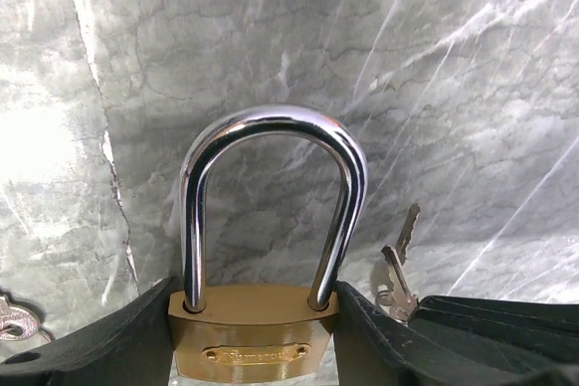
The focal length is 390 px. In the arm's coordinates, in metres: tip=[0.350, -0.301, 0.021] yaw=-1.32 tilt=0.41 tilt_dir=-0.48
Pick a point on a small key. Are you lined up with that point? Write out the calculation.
Small key: at (0, 313)
Going straight down, the gripper lands at: (258, 287)
Error right in the image: about -0.093 m
Error up in the image: about -0.001 m
Image right, in the arm's axes = (cos(yaw), sin(yaw)) = (cos(-1.32), sin(-1.32)) = (0.248, -0.969)
Image up, in the arm's axes = (-sin(yaw), cos(yaw)) = (0.969, 0.248)
Move = error right * image right + error up * image up = -0.093 * (0.248, -0.969) + (-0.001) * (0.969, 0.248) = (-0.024, 0.090) m
Target = tip + move = (0.350, -0.301) + (-0.024, 0.090) = (0.326, -0.211) m
Length of the move = sqrt((-0.024)^2 + 0.090^2) = 0.093 m
Lined up (within 0.02 m)? 0.093 >= 0.02, so no
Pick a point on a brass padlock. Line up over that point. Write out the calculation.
Brass padlock: at (259, 332)
Going straight down, the gripper lands at: (258, 287)
Error right in the image: about -0.007 m
Error up in the image: about 0.006 m (measured parallel to the ground, though from here the point appears below the landing spot)
Image right, in the arm's axes = (cos(yaw), sin(yaw)) = (cos(-1.32), sin(-1.32)) = (0.248, -0.969)
Image up, in the arm's axes = (-sin(yaw), cos(yaw)) = (0.969, 0.248)
Move = error right * image right + error up * image up = -0.007 * (0.248, -0.969) + 0.006 * (0.969, 0.248) = (0.004, 0.008) m
Target = tip + move = (0.350, -0.301) + (0.004, 0.008) = (0.354, -0.293) m
Length of the move = sqrt(0.004^2 + 0.008^2) = 0.009 m
Lined up before the move (within 0.02 m)? 0.009 < 0.02, so yes
